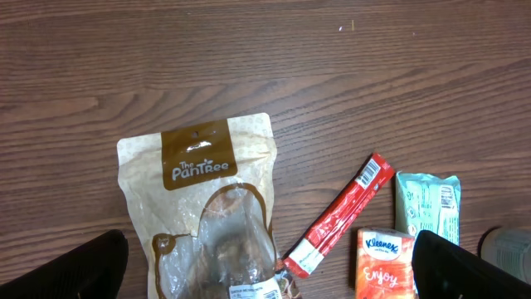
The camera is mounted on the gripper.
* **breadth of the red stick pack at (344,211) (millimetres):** 30
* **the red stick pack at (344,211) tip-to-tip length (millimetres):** 160
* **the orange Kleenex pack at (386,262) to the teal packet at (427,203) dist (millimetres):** 83
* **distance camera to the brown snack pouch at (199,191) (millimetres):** 252
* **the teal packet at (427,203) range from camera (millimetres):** 294
